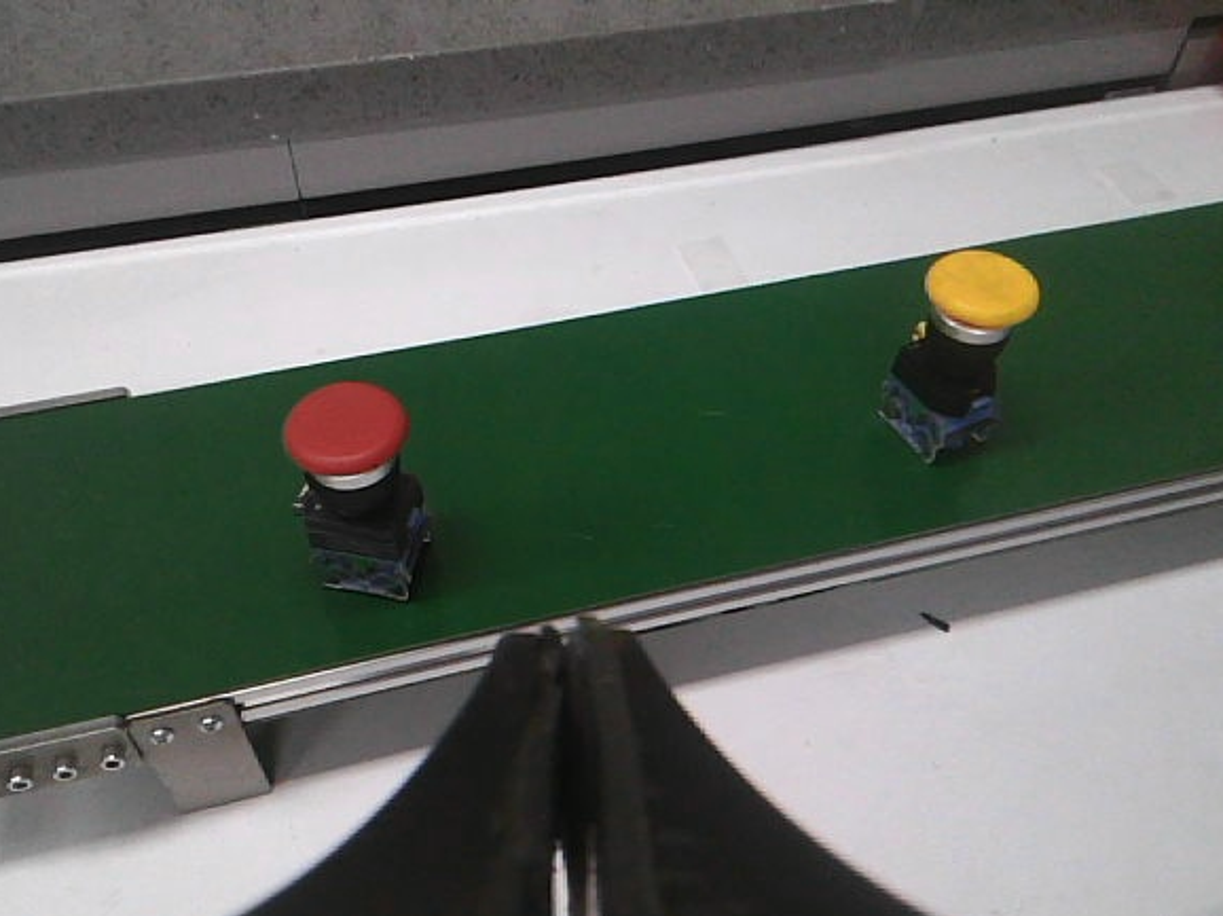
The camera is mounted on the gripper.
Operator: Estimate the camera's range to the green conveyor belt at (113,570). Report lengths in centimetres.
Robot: 37.4
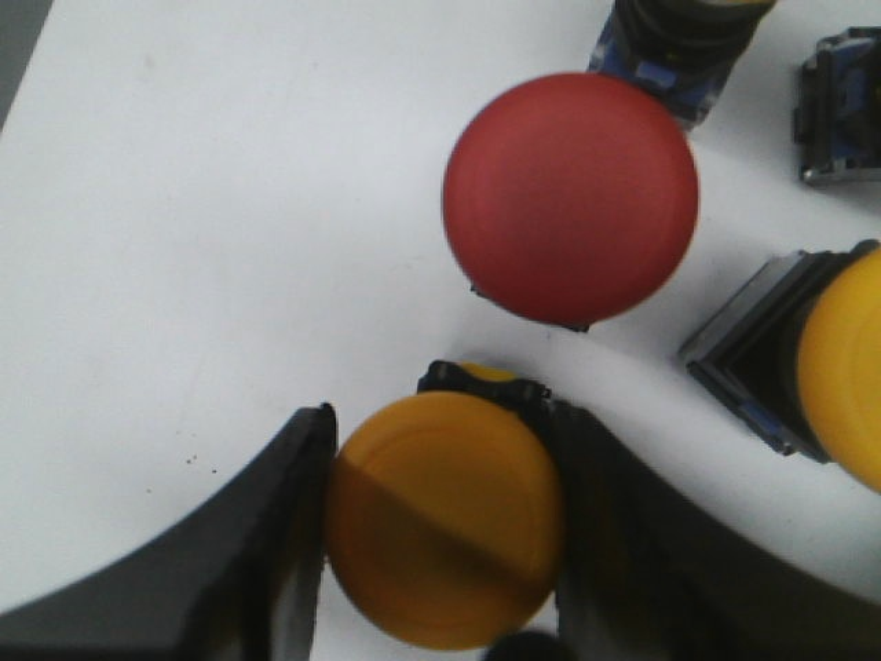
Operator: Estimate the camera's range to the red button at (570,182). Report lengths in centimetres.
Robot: 10.1
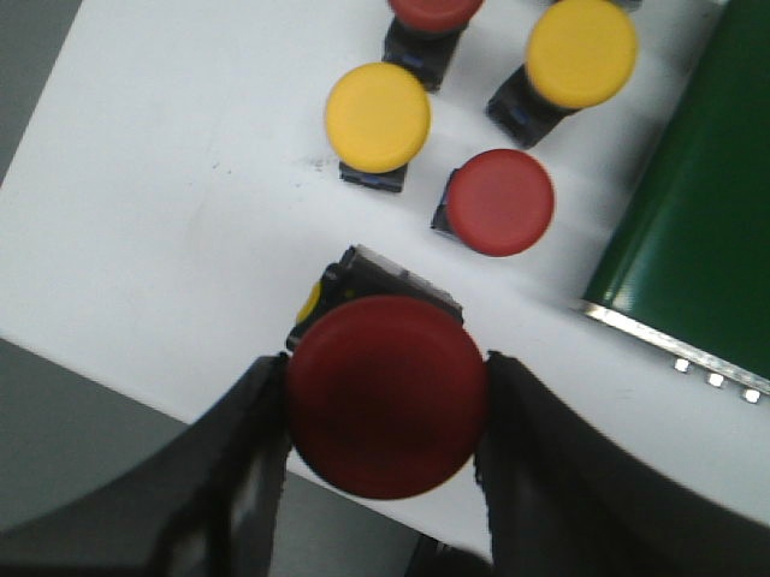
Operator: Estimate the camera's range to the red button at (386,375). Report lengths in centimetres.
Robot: 11.0
